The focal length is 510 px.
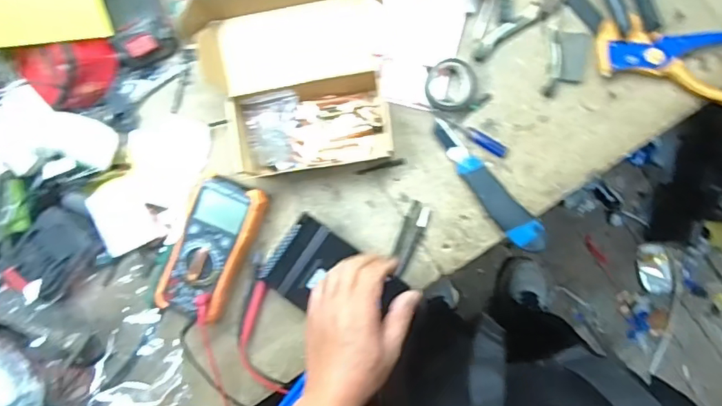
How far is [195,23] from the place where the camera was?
0.541 metres

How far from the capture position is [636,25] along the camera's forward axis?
0.583 meters

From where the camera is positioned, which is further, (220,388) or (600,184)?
(600,184)

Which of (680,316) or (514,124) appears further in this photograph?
(680,316)

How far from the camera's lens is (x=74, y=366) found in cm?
68.3

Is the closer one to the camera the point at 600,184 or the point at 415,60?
the point at 415,60

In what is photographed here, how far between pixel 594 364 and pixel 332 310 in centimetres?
24.3

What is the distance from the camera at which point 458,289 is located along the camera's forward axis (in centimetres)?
132.6

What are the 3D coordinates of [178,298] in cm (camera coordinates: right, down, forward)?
(-22.0, 11.5, 63.0)

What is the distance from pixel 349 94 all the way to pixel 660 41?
1.213 feet

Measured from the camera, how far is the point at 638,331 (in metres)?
1.278

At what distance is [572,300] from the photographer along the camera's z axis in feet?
4.266

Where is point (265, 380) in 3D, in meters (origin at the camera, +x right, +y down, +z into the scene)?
(-0.119, 0.222, 0.655)

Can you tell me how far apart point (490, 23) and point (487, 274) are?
85.6 centimetres

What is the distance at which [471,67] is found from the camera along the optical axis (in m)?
0.618

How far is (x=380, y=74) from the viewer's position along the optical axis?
641 millimetres

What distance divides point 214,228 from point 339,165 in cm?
17.0

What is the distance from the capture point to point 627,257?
1.284m

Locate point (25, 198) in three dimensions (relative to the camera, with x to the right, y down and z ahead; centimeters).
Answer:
(-42.1, -0.6, 65.4)

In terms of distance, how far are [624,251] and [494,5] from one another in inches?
35.75

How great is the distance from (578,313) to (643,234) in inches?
10.02
